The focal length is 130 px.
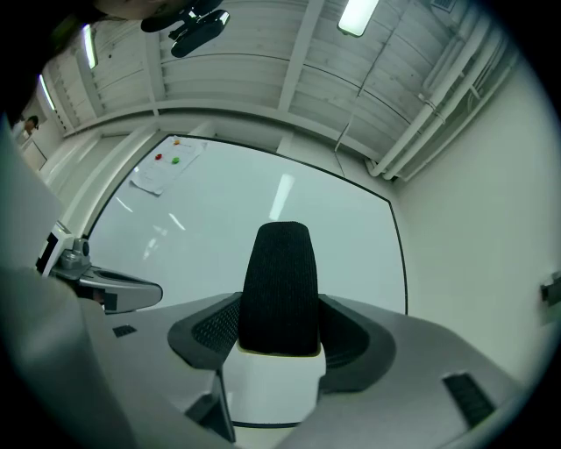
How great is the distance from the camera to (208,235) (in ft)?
1.023

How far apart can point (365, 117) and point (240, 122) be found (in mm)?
1381

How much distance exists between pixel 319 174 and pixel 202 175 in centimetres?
45.2

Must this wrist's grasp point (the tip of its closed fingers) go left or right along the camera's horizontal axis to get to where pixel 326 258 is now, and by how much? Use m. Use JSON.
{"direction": "right", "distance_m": 0.141}

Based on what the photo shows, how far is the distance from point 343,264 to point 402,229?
4.311ft

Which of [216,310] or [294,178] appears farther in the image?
[294,178]

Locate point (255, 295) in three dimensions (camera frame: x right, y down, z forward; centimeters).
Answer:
(-1.8, 5.1, 8.9)

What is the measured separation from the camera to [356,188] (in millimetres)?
552

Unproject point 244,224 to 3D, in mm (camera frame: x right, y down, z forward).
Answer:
(-93, -4, 349)

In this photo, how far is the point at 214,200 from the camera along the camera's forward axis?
0.361 m

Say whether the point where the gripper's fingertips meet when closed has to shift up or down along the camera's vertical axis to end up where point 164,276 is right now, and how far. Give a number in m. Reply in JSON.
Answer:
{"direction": "down", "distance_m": 0.066}

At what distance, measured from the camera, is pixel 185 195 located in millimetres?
345

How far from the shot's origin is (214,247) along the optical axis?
0.992 feet

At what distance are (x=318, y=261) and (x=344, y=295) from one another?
0.394 ft

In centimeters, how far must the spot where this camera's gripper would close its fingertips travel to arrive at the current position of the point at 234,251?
22.8

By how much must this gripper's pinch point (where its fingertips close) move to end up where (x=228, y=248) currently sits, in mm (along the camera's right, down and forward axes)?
(-119, 3, 203)

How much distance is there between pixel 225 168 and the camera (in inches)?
16.73

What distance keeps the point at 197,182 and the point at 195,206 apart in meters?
0.094

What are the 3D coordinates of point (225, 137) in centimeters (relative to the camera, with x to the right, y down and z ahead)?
(-62.5, -102.7, 130.7)

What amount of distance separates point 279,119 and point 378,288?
5.234ft

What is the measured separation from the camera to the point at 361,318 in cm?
5.5

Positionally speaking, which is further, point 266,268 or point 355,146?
point 355,146

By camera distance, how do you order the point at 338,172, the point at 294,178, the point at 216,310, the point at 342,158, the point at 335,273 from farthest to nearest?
the point at 342,158, the point at 338,172, the point at 294,178, the point at 335,273, the point at 216,310

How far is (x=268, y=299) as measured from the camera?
0.282 feet

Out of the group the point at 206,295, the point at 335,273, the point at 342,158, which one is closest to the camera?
the point at 206,295

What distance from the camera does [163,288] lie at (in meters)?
0.227
